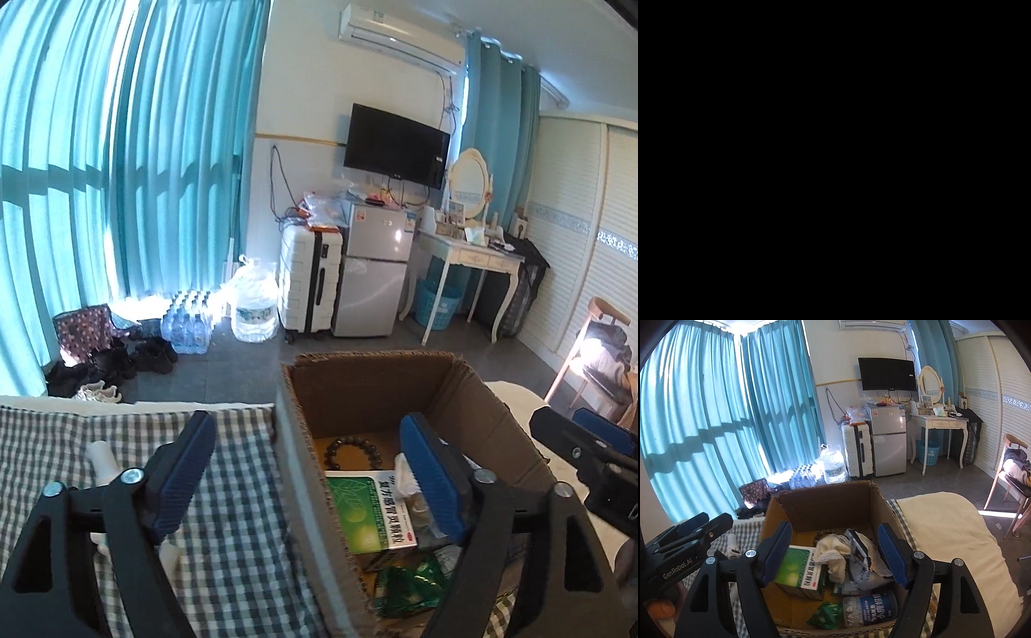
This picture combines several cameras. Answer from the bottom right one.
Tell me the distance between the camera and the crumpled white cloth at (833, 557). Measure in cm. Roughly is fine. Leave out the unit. 24
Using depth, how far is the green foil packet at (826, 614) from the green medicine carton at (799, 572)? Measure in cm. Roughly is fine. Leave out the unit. 9
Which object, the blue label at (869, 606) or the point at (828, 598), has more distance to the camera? point at (828, 598)
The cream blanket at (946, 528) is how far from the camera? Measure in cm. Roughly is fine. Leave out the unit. 32
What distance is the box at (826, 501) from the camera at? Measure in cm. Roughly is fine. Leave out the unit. 34
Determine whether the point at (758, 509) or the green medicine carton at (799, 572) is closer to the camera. green medicine carton at (799, 572)
